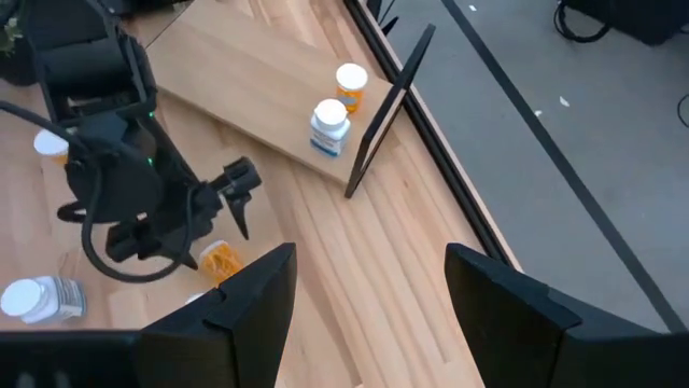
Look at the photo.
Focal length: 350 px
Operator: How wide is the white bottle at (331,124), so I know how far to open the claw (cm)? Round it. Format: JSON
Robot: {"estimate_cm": 5}
